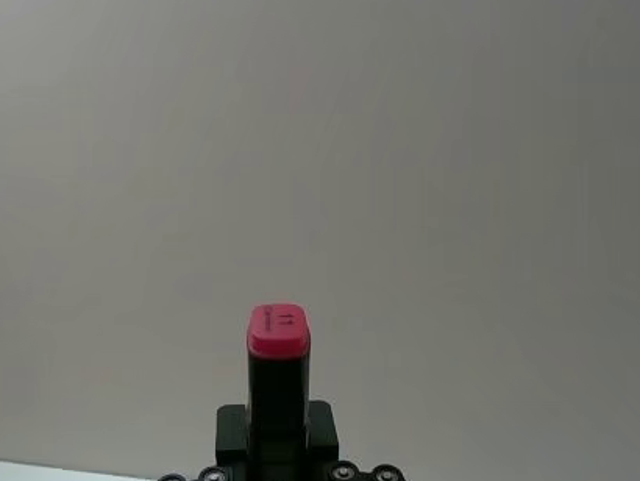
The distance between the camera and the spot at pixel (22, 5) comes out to 18.1 inches.
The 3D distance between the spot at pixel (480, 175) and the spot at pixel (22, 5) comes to 14.5 inches.
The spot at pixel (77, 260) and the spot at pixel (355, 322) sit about 10.9 inches from each other.
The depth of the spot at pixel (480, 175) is 14.1 inches.
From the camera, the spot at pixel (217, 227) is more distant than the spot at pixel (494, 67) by 5.2 inches.
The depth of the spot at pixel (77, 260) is 21.7 inches.
